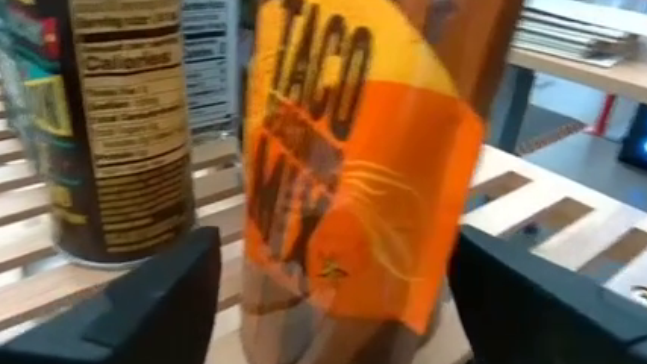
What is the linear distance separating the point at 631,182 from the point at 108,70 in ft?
8.422

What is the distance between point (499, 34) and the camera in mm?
63

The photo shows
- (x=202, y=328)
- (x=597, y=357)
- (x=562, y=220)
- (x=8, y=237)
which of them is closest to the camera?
(x=597, y=357)

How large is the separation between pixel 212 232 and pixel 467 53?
0.061 m

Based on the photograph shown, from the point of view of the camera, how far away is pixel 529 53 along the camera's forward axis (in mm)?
955

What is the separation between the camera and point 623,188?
220.5 cm

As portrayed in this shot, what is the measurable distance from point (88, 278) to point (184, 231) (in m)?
0.033

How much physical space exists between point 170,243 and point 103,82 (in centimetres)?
5.8

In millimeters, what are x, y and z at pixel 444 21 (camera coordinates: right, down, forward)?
(16, -21, 65)

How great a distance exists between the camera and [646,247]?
190 mm

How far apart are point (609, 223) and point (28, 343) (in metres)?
0.207

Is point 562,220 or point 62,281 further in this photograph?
point 562,220

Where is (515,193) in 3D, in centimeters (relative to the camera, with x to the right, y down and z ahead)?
(8.2, 0.5, 21.7)

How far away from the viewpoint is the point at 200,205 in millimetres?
194

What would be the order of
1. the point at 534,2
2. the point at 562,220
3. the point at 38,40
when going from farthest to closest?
the point at 534,2
the point at 562,220
the point at 38,40

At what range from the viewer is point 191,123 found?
0.226 meters

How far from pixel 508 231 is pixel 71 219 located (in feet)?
0.504

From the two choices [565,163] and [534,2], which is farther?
[565,163]

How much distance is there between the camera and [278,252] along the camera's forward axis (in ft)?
0.346

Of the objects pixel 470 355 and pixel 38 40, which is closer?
pixel 38 40

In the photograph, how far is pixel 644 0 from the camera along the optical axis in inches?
105.44

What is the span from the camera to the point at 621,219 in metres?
0.205

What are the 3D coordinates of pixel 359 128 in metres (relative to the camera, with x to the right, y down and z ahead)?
(0.006, -0.009, 0.080)
